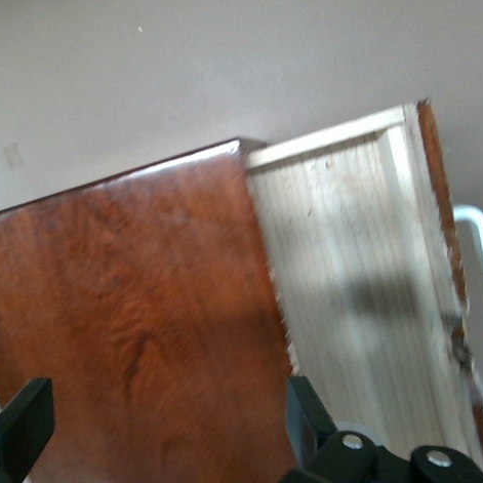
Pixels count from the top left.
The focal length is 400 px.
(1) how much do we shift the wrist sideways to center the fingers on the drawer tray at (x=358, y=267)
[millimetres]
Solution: 145 mm to the right, approximately.
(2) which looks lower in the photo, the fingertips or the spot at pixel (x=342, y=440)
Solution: In the photo, the spot at pixel (x=342, y=440) appears lower than the fingertips.
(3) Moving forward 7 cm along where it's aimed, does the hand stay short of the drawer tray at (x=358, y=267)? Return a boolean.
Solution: True
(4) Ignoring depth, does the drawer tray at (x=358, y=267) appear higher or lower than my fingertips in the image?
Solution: The drawer tray at (x=358, y=267) is higher in the image.
